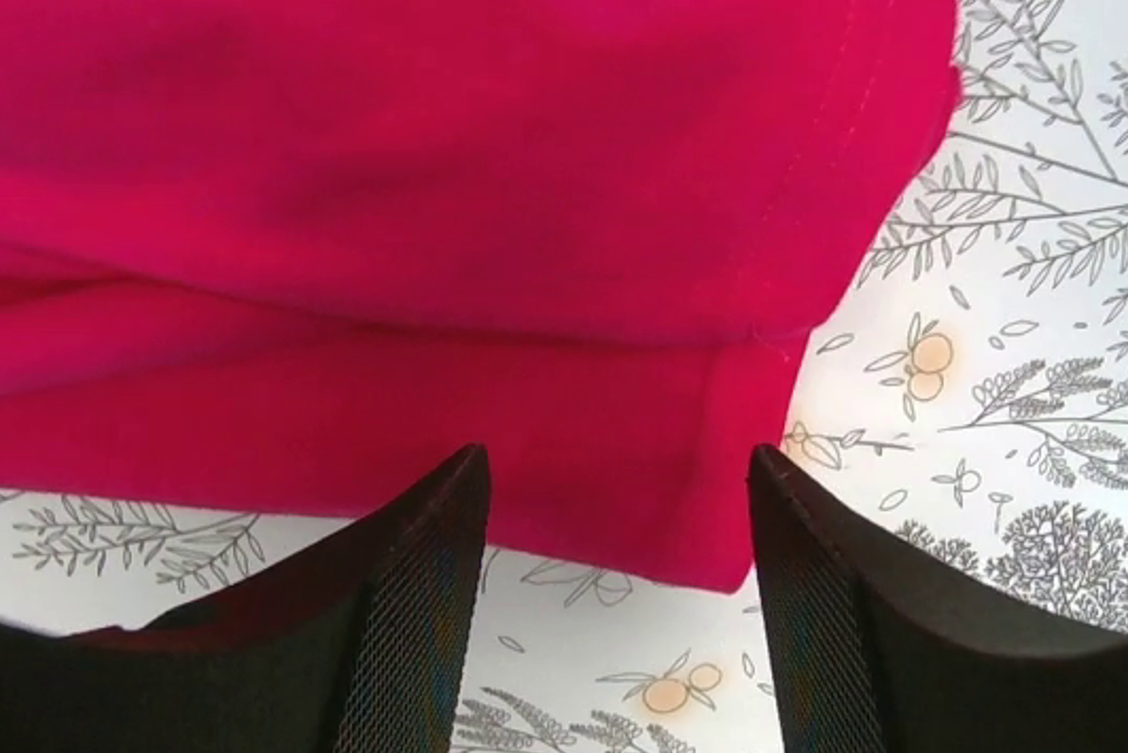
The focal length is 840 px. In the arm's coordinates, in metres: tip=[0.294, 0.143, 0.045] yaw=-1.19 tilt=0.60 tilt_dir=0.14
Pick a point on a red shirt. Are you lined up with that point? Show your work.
Red shirt: pixel (435, 221)
Going straight down, the gripper lands at: (599, 420)
Error right in the image ≈ -0.030 m
Error up in the image ≈ 0.044 m
Image right, in the arm's axes = (cos(yaw), sin(yaw)) = (cos(-1.19), sin(-1.19)) = (0.372, -0.928)
Image up, in the arm's axes = (-sin(yaw), cos(yaw)) = (0.928, 0.372)
Move = error right · image right + error up · image up = -0.030 · (0.372, -0.928) + 0.044 · (0.928, 0.372) = (0.030, 0.044) m
Goal = tip + move = (0.294, 0.143) + (0.030, 0.044) = (0.324, 0.187) m
Distance to move = √(0.030² + 0.044²) = 0.053 m
Lined up (within 0.02 m)? 0.053 ≥ 0.02, so no
